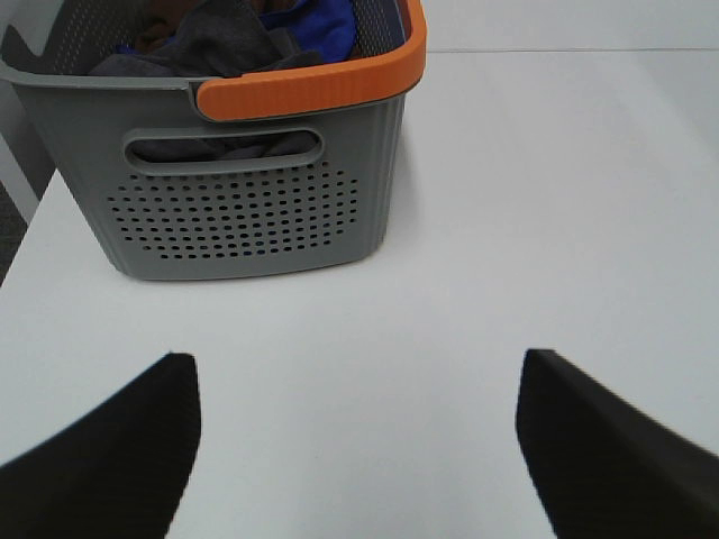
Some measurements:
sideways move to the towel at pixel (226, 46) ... Left 10 centimeters.
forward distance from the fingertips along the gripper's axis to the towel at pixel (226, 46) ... 39 centimeters.
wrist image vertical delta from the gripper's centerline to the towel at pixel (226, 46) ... Up 6 centimeters.
